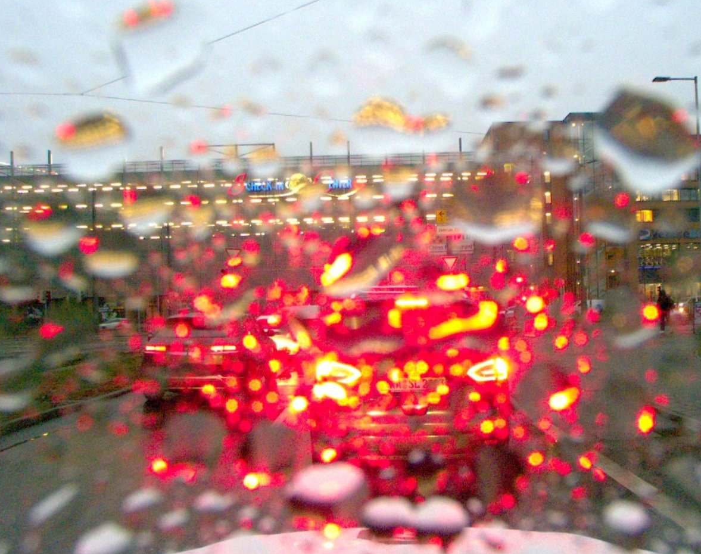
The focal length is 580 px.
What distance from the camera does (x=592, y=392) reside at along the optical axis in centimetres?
944

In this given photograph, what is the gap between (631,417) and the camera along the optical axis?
7.70m

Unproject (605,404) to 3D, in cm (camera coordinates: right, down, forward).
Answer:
(390, 191, 840)

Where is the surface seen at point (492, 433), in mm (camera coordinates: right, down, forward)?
(1197, 1293, 4670)

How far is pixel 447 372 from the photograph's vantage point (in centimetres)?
476

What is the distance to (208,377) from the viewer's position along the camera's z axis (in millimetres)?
10101

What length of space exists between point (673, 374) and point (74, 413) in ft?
34.5

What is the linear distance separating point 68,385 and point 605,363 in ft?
38.1

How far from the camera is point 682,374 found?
10.4 m

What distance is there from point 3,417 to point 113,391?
3003 millimetres

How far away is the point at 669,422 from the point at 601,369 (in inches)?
182

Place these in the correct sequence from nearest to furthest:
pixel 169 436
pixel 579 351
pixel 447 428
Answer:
pixel 447 428, pixel 169 436, pixel 579 351

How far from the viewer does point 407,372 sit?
476 centimetres

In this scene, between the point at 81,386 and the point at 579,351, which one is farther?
the point at 579,351

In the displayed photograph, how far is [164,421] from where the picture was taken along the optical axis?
32.2 ft

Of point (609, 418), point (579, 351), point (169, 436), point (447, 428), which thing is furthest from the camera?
point (579, 351)

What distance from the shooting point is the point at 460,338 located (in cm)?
478

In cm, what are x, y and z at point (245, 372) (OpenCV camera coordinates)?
(-178, 165, 1018)

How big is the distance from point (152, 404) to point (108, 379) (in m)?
3.62

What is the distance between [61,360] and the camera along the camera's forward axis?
19728mm

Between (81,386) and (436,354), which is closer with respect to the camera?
(436,354)

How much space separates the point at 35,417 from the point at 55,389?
3.07 metres

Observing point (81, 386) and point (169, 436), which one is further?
point (81, 386)
